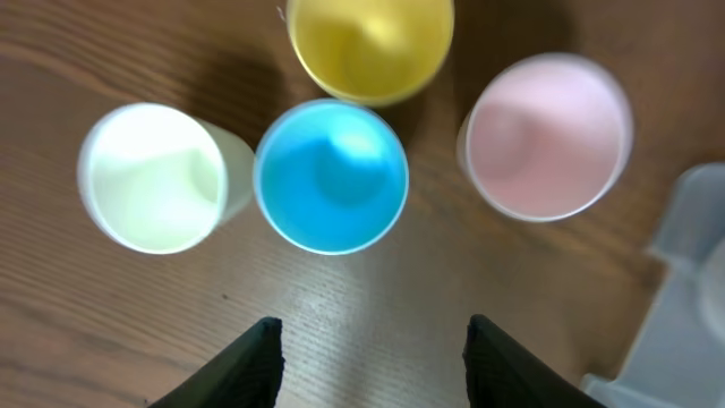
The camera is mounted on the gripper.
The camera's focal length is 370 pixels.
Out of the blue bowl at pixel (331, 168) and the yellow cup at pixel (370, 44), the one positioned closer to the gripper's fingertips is the blue bowl.
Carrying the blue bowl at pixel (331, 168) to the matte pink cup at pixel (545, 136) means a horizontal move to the right in the frame.
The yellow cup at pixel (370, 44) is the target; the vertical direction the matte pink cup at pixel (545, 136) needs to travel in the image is up.
